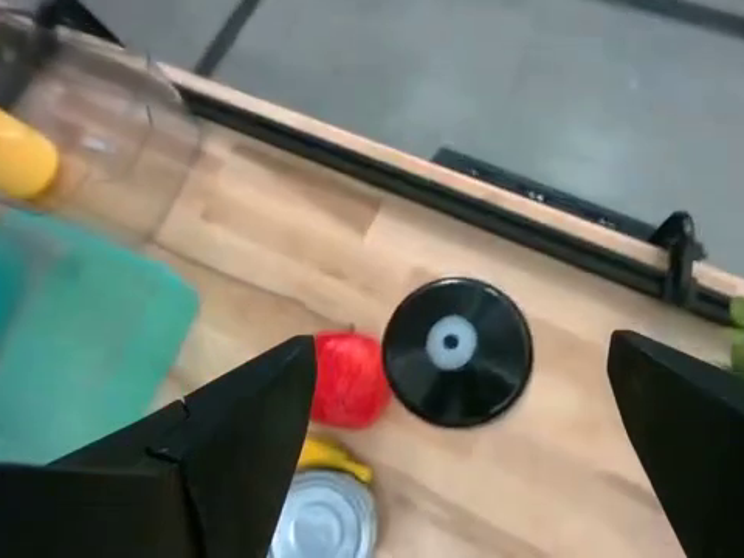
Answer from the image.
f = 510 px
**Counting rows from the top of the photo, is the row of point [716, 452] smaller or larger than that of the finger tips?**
Larger.

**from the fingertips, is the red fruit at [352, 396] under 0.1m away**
No.

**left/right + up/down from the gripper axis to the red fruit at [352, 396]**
Left by 0.064m, down by 0.149m.

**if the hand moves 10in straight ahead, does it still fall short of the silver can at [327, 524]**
No.

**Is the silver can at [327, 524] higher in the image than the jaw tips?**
No.

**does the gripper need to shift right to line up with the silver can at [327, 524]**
No.

